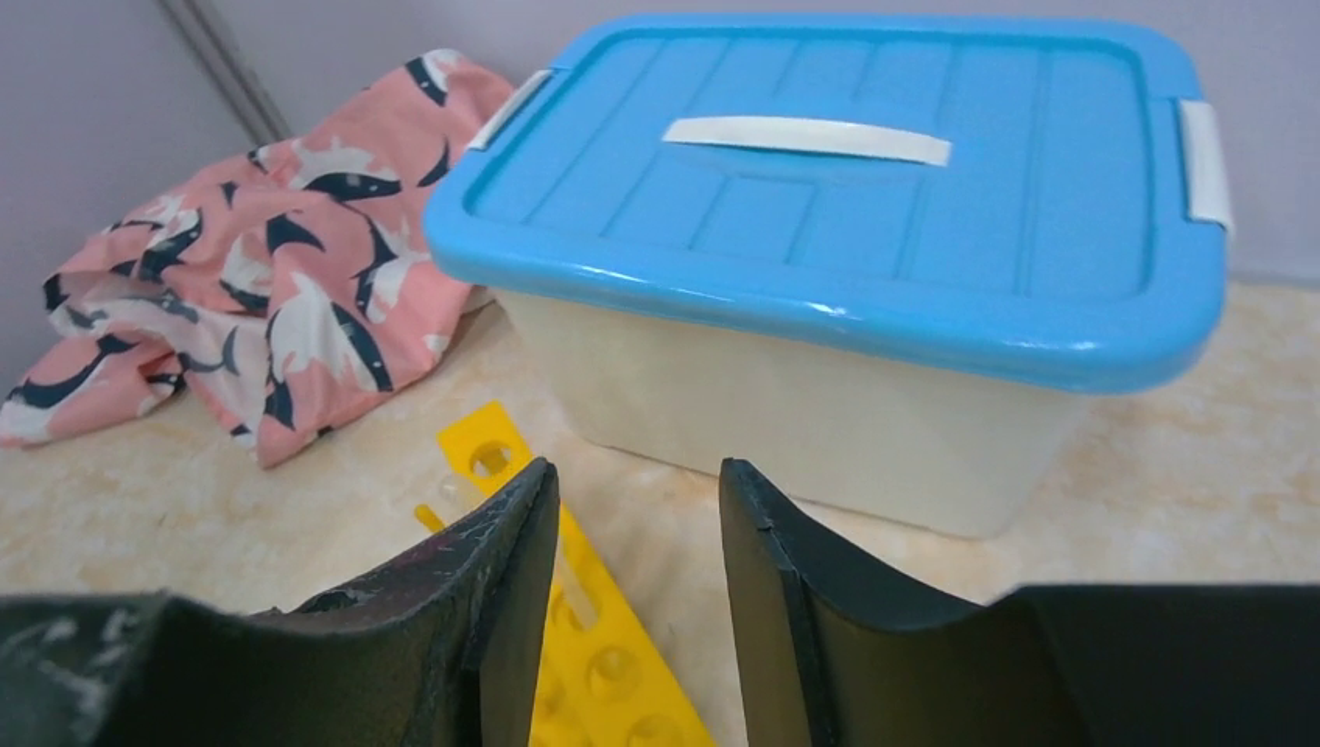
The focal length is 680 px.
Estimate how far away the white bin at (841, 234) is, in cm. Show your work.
Actual span ≈ 30.5 cm
Edges: (436, 258), (1222, 286)
Span in the image = √((1222 - 436)² + (286 - 258)²) = 786 px
Distance = focal length × actual span / span in the image = 680 × 30.5 / 786 = 26.4 cm
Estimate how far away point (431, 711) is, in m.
0.062
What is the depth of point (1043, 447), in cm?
28.5
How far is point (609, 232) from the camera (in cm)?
29.7
